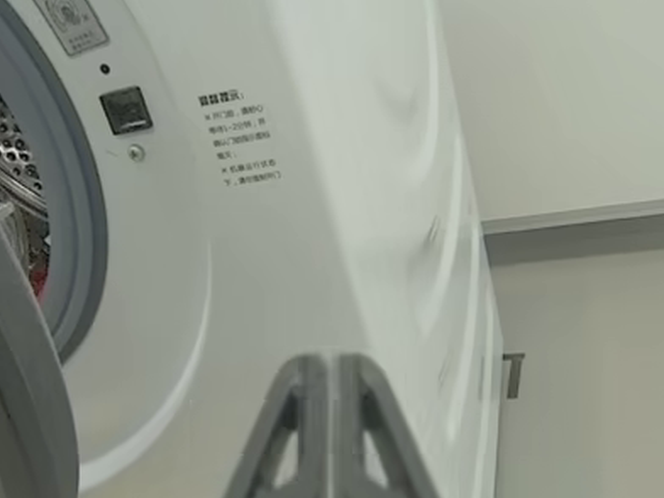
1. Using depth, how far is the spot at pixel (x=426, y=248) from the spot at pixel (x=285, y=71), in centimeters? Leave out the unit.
22.1
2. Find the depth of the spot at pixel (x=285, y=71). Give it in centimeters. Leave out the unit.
33.4
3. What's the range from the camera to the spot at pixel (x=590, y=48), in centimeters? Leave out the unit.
84.9
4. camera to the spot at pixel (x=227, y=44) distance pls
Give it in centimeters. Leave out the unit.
33.0
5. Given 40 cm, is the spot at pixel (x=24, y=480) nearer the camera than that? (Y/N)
Y.
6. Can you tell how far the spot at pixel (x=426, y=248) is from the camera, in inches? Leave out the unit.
20.8
